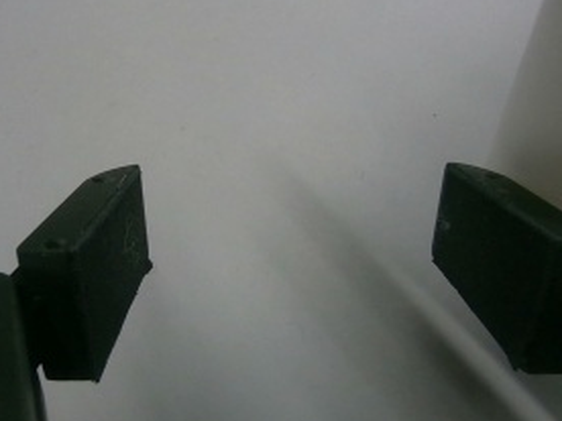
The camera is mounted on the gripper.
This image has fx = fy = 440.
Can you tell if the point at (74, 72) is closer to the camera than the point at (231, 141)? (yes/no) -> No
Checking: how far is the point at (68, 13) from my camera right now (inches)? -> 8.6 inches
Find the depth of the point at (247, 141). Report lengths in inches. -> 6.5 inches
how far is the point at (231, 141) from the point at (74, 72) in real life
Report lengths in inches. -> 3.6 inches
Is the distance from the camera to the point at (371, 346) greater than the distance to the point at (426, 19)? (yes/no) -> No
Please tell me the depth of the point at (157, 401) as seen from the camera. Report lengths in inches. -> 5.2 inches
